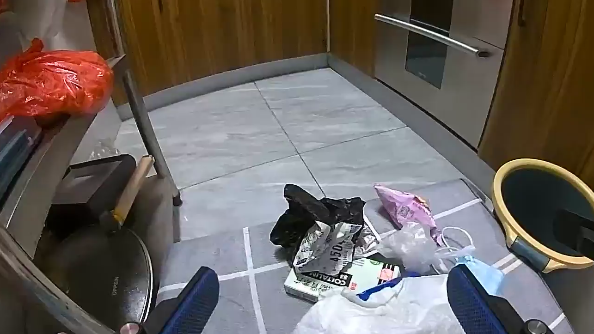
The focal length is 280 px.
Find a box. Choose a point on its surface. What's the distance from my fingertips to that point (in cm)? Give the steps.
Where the fingertips would meet: at (329, 266), depth ≈ 13.1 cm
Box: at (365, 273), depth ≈ 33.8 cm
Forward = object depth - fingertip depth = 33.8 - 13.1 = 20.7 cm
Right of the fingertips ≈ 4.4 cm
Down from the fingertips ≈ 6.5 cm
Straight-line distance = √(forward² + right² + down²) = √(20.7² + 4.4² + 6.5²) = 22.1 cm
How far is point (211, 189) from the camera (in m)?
0.819
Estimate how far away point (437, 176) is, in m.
0.854
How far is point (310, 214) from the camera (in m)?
0.340
